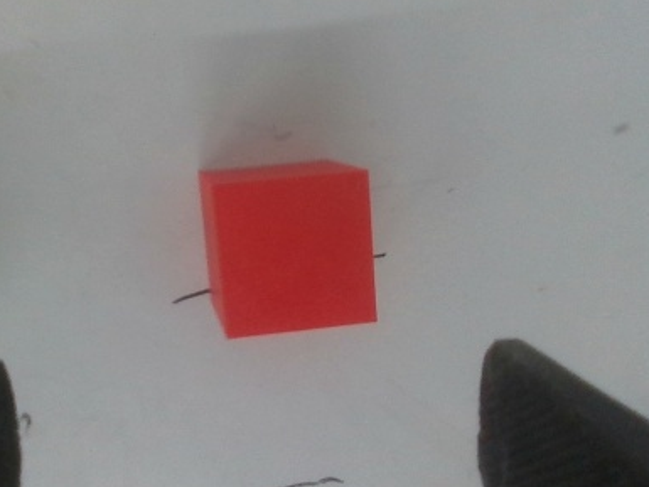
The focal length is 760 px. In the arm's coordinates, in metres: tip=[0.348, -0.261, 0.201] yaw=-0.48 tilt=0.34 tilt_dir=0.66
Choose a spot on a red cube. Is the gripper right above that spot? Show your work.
Red cube: pixel (287, 248)
Spot straight below the gripper: (186, 266)
Gap right in the picture ~ 0.023 m
Gap up in the picture ~ 0.013 m
Picture right, in the arm's axes = (cos(yaw), sin(yaw)) = (cos(-0.48), sin(-0.48)) = (0.887, -0.462)
Picture up, in the arm's axes = (-sin(yaw), cos(yaw)) = (0.462, 0.887)
Move = gap right * picture right + gap up * picture up = 0.023 * (0.887, -0.462) + 0.013 * (0.462, 0.887) = (0.026, 0.001) m
New position = tip + move = (0.348, -0.261) + (0.026, 0.001) = (0.374, -0.260) m
Length of the move = sqrt(0.026**2 + 0.001**2) = 0.026 m
Lined up (within 0.02 m)? 0.026 >= 0.02, so no
